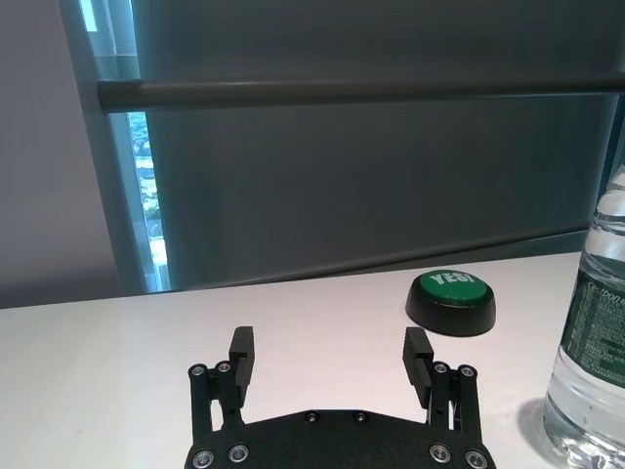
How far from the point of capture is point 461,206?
0.855 meters

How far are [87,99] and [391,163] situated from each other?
20.68 inches

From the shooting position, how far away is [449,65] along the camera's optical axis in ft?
2.647

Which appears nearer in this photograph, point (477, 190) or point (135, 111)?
point (135, 111)

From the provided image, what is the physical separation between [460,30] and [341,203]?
442 millimetres

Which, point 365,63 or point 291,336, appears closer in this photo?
point 291,336

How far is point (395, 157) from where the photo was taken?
75.5cm

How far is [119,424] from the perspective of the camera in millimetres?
263

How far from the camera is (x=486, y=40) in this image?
0.815 meters

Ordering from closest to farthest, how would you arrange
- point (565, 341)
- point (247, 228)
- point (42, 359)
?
1. point (565, 341)
2. point (42, 359)
3. point (247, 228)

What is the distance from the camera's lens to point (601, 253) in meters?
0.199

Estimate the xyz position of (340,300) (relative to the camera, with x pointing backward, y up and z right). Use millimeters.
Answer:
(-415, -72, 34)

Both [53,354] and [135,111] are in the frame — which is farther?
[135,111]

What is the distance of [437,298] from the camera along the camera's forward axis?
352mm

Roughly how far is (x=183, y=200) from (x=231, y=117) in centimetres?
17.5

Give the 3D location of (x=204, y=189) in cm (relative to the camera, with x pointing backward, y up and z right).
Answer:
(-70.1, 8.2, -19.2)

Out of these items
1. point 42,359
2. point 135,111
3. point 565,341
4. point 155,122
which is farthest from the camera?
point 155,122

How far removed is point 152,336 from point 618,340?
0.352 meters

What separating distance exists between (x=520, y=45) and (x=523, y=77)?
0.164m

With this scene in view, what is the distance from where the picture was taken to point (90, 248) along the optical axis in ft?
1.513

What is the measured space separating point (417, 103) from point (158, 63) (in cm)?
47.0

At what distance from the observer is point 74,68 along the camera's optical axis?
1.330ft

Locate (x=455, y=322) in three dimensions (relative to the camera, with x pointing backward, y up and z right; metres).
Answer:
(-0.345, -0.080, 0.132)
